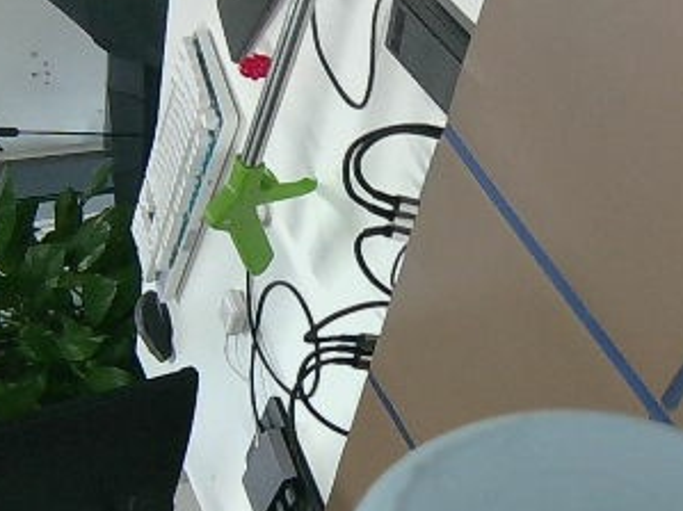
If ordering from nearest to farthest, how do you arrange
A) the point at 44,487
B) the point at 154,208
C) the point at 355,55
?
the point at 355,55 → the point at 44,487 → the point at 154,208

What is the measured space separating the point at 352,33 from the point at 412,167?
0.474 feet

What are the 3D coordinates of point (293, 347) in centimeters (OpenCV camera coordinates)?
(-5.1, 10.0, 115.8)

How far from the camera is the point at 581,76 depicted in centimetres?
54.4

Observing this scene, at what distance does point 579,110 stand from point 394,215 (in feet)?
0.918

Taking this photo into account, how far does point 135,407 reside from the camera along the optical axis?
39.50 inches

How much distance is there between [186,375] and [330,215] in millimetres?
199

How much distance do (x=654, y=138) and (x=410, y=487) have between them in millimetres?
409

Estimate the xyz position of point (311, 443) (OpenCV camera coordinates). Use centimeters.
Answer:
(-3.1, 20.0, 113.3)

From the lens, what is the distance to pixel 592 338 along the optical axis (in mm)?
570

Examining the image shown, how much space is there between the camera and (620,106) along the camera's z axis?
520mm

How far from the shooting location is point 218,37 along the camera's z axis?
1.204 m

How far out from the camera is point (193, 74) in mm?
1204

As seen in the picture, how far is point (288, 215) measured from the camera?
111.1cm

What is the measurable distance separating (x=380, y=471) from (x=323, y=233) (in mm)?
282

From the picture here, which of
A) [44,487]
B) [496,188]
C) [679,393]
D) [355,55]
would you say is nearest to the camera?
[679,393]

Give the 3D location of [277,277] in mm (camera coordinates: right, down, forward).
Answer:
(-68, 24, 1165)

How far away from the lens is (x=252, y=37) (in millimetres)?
1094

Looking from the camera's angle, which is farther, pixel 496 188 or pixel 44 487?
pixel 44 487

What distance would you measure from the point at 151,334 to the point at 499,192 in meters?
1.015

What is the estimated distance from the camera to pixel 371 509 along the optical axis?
0.126 metres
